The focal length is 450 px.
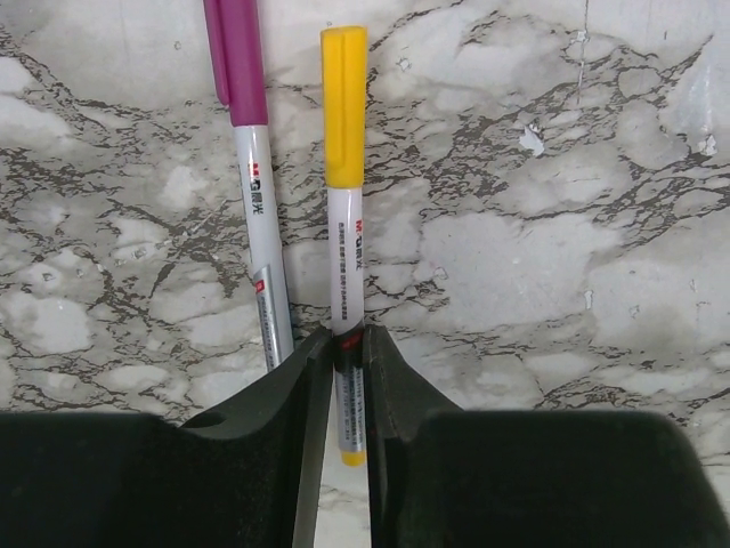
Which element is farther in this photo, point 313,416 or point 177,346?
point 177,346

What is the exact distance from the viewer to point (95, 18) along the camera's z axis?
0.131m

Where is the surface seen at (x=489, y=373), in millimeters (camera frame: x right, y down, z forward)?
(43, 34, 161)

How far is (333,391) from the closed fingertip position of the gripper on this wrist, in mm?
24

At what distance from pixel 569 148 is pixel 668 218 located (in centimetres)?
4.1

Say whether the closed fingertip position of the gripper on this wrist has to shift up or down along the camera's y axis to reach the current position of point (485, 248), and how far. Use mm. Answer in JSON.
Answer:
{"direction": "up", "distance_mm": 29}

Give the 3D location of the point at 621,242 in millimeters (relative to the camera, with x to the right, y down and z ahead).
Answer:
(84, -12, 147)

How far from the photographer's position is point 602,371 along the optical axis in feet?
0.525

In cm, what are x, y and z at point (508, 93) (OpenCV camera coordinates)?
(4.2, -5.7, 13.5)

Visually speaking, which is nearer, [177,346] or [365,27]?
[365,27]

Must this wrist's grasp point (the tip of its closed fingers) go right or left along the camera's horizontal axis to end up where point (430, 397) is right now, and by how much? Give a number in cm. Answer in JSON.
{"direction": "right", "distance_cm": 1.9}

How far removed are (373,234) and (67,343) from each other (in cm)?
11.6

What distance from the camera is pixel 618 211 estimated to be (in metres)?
0.145

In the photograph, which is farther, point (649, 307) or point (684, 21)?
point (649, 307)

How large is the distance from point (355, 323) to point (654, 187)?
105 mm

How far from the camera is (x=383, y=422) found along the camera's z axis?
72 mm

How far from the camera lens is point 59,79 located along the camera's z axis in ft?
0.443

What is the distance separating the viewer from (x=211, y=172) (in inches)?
5.60

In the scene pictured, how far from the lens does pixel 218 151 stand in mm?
140

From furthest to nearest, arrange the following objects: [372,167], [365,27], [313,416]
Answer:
[372,167] > [365,27] > [313,416]

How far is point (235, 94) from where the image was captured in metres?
0.126

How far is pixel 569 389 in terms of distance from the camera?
0.162m

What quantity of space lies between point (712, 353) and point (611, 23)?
0.384ft

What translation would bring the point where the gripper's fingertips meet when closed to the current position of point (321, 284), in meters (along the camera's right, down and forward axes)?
(-0.009, -0.017, 0.003)

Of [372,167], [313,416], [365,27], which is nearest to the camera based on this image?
[313,416]

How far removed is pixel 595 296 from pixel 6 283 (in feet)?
0.666
